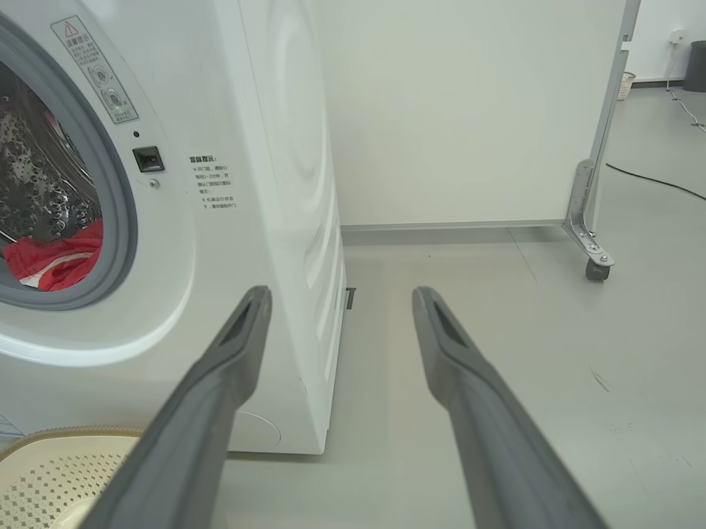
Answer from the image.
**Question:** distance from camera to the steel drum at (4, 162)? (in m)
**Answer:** ~0.54 meters

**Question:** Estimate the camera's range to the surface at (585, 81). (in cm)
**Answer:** ~78 centimeters

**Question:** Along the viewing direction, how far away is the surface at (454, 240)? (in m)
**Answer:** ~1.08 meters

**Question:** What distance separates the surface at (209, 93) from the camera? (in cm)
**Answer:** ~26 centimeters

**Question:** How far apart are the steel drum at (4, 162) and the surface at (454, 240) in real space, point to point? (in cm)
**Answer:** ~100 centimeters

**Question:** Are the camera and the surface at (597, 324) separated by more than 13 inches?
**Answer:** yep

